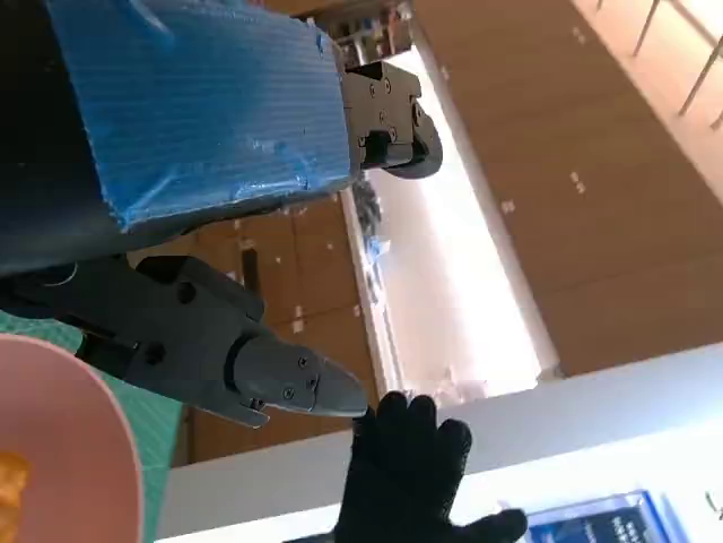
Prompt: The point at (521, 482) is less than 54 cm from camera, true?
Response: No.

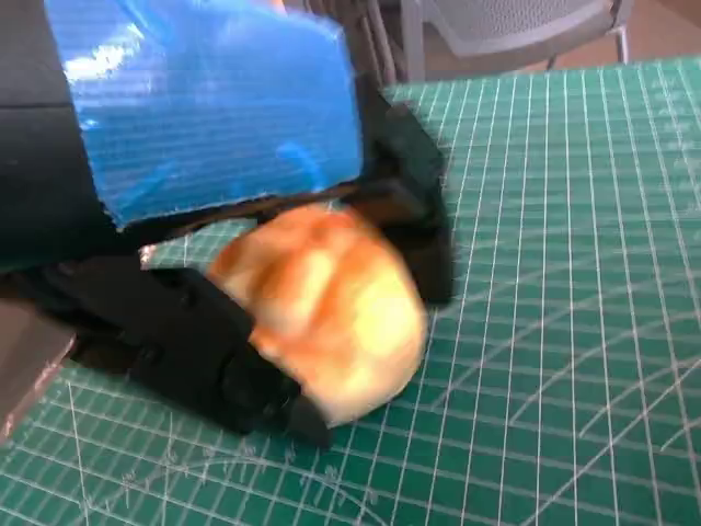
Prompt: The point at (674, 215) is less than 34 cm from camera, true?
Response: Yes.

